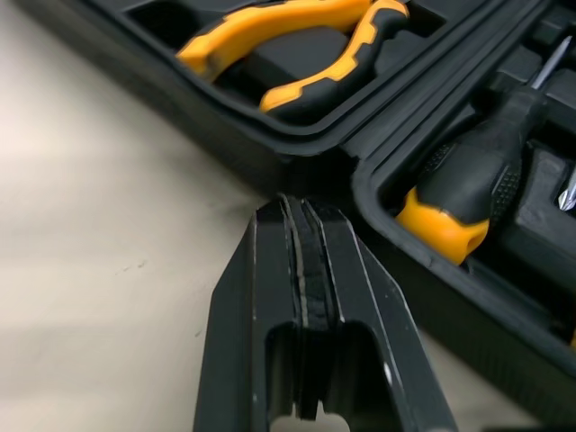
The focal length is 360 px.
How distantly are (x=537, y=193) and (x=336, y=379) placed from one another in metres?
0.091

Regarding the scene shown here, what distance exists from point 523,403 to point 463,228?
0.158 feet

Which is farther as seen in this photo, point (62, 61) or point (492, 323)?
point (62, 61)

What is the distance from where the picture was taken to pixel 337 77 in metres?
0.115

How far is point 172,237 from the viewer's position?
4.19 inches

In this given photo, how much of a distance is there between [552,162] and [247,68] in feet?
0.357

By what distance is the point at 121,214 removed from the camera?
0.108 m

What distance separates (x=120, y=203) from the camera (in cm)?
11.0

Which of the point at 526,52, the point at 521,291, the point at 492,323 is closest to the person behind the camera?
the point at 492,323

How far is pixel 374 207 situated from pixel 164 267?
61 mm

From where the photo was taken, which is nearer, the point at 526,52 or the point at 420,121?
the point at 420,121

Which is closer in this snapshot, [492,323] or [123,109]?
[492,323]

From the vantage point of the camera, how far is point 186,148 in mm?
124

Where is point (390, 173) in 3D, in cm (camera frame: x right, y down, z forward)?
(2.7, -1.1, 9.5)

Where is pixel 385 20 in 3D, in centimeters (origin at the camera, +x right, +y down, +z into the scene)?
(3.9, -7.8, 14.0)

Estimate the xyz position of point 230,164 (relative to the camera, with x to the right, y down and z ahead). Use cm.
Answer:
(-1.9, -1.7, 11.8)

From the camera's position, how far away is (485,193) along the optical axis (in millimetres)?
95

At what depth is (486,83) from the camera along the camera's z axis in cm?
13.4

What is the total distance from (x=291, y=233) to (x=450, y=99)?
0.083 m

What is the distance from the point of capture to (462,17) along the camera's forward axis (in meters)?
0.153

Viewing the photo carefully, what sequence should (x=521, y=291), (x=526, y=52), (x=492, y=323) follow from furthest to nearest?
(x=526, y=52), (x=521, y=291), (x=492, y=323)

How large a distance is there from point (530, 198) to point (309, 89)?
0.075 metres

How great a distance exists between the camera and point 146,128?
12.7cm
